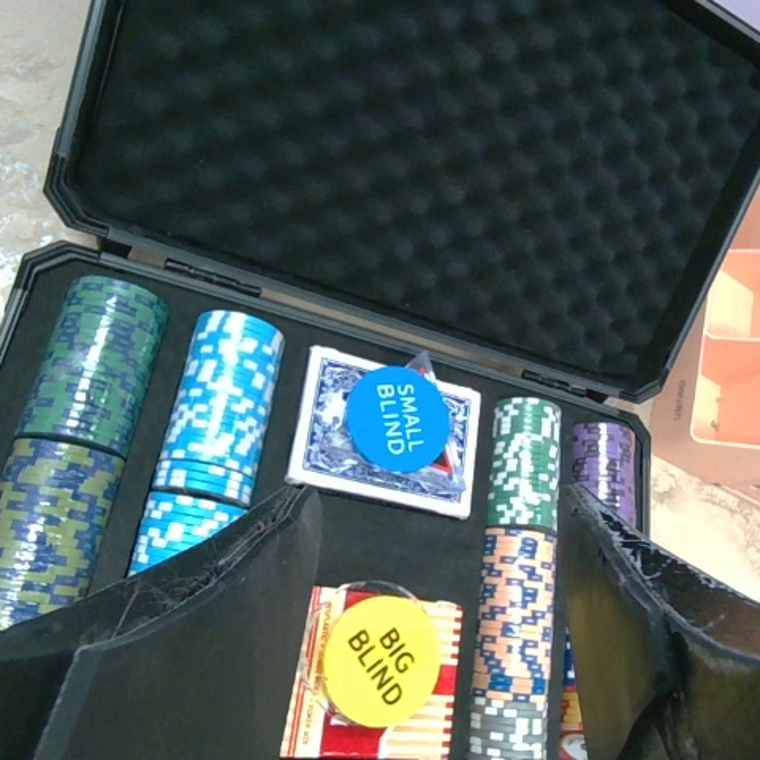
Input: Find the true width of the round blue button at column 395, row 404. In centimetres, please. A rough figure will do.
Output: 5 centimetres
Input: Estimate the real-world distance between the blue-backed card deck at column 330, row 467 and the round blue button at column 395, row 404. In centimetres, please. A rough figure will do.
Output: 4 centimetres
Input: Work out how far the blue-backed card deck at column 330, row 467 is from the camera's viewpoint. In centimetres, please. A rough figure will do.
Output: 30 centimetres
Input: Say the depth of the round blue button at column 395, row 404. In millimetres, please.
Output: 310 millimetres
